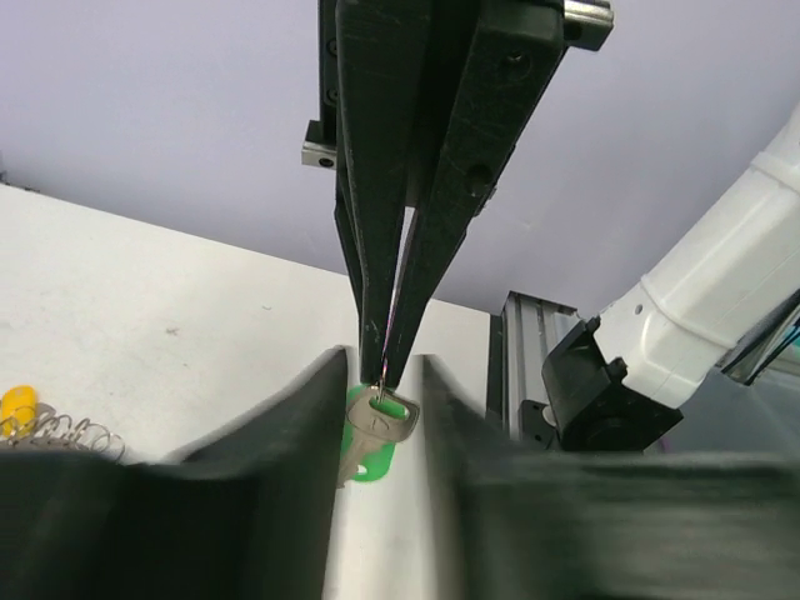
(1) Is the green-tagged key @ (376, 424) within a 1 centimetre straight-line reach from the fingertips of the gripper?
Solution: No
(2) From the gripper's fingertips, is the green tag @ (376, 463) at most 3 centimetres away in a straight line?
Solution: No
